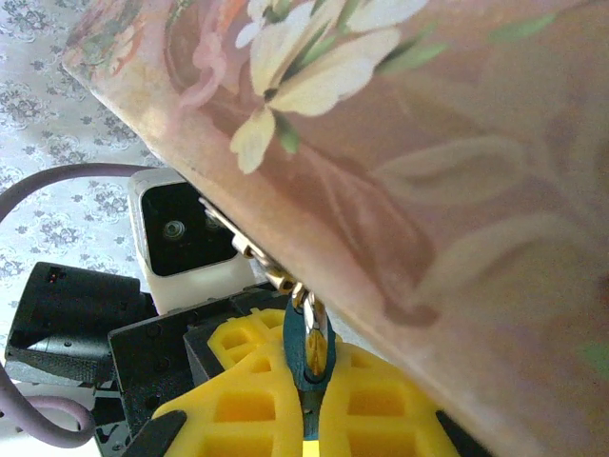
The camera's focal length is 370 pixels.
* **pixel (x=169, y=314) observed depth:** 0.159 m
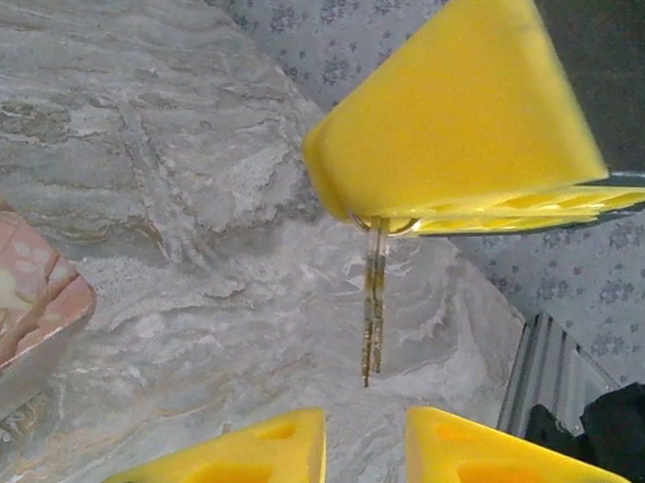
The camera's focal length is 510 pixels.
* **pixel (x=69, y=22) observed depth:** 0.523 m
